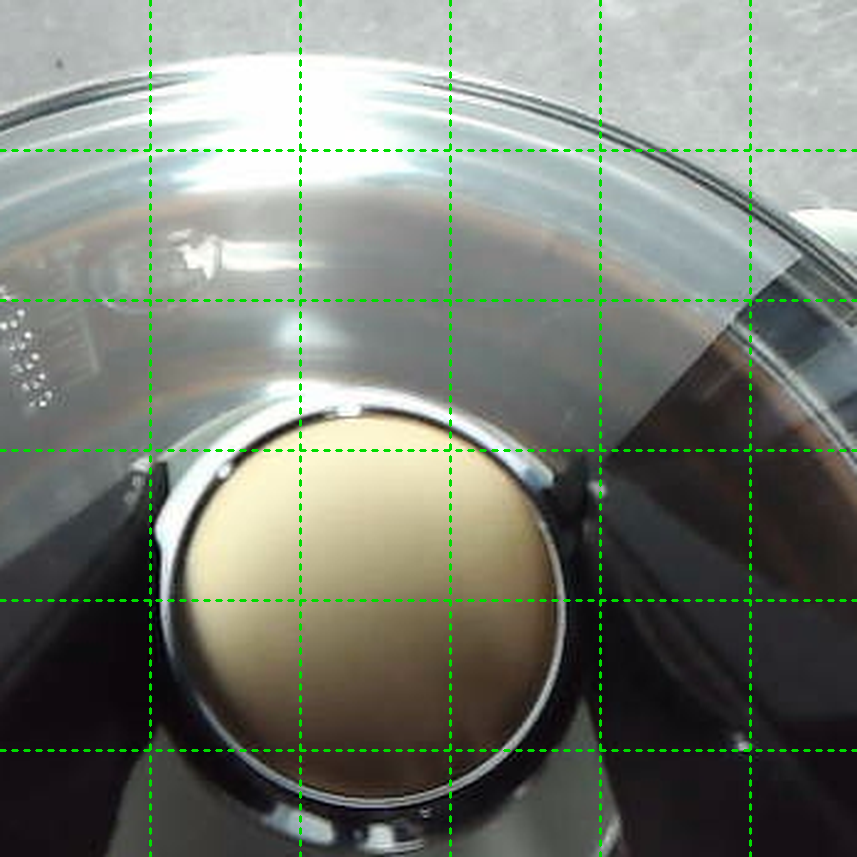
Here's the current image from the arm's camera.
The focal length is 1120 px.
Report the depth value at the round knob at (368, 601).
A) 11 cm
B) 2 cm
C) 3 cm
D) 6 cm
A) 11 cm
